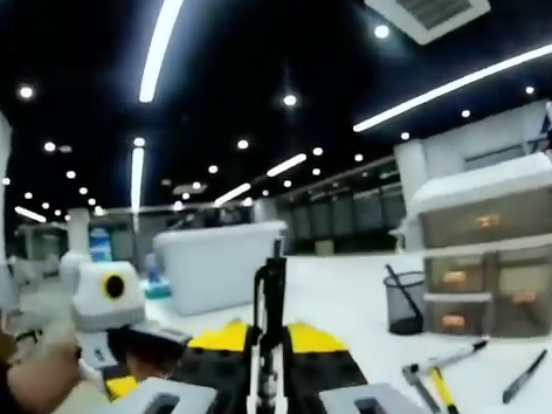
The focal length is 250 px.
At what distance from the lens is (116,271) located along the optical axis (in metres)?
0.187

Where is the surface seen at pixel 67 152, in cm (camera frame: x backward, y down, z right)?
(-324.3, -100.3, -378.5)

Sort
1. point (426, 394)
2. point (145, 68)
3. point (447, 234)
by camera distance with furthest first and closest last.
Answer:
point (145, 68), point (447, 234), point (426, 394)

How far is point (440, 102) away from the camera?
3582 mm

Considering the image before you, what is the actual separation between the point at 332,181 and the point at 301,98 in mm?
2648

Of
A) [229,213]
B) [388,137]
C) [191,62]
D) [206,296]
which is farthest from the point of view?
[229,213]

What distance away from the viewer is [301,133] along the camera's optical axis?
4563 millimetres

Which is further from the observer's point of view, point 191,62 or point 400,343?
point 191,62

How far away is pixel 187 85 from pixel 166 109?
1.954ft

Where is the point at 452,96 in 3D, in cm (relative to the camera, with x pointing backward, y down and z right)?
(-331.6, -200.0, 318.6)

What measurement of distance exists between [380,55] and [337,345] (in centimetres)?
319.9

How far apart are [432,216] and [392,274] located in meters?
0.150

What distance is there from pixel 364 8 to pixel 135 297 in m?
2.654

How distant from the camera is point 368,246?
504.2 cm

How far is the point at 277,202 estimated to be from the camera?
6.110 metres

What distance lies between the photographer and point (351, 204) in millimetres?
5352

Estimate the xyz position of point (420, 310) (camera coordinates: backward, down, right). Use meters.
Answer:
(-0.328, 0.167, 0.235)

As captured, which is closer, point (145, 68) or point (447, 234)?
point (447, 234)

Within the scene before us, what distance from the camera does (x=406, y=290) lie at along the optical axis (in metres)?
0.342

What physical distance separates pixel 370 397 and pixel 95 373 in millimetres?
173

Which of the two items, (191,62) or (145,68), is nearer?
(145,68)

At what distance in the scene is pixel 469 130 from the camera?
12.480 ft

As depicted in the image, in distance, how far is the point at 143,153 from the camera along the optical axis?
4126 millimetres
